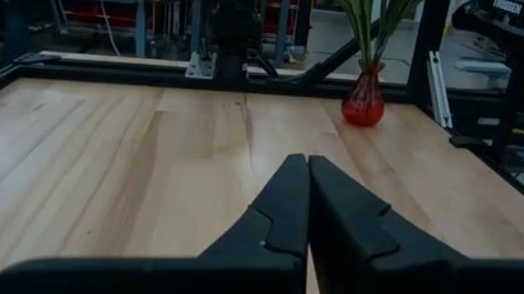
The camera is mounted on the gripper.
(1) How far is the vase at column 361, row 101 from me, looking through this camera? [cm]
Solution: From where the picture was taken, the vase at column 361, row 101 is about 66.3 cm away.
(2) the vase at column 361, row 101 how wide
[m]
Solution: The span of the vase at column 361, row 101 from edge to edge is 0.055 m.
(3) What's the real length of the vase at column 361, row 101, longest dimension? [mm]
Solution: Based on the photo, the length of the vase at column 361, row 101 is estimated at 93 mm.
